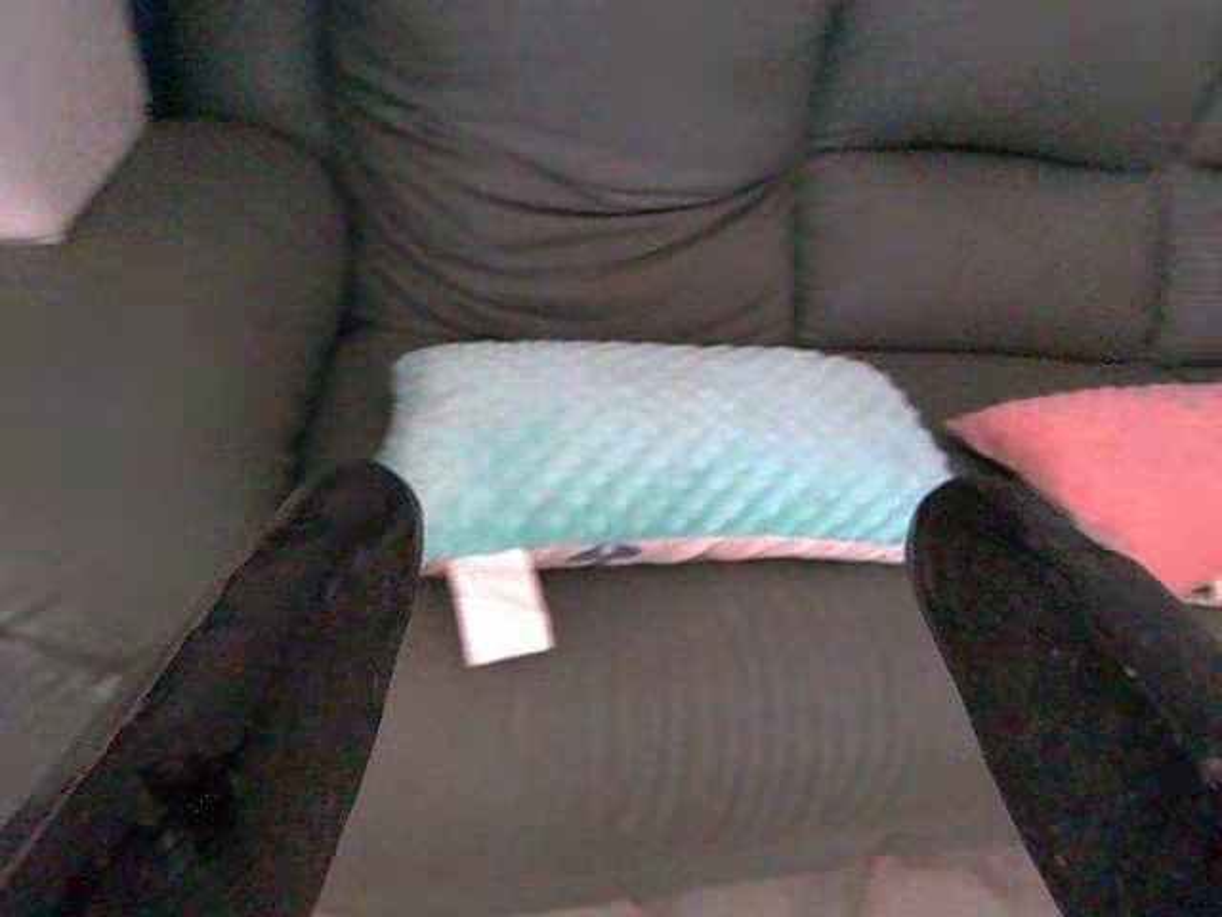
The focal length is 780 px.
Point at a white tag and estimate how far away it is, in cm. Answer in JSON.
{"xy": [493, 587], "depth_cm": 46.6}
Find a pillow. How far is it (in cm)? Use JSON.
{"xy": [1127, 457], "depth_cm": 66.1}
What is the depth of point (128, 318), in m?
0.482
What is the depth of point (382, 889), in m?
0.483
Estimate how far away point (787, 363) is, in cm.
64.9
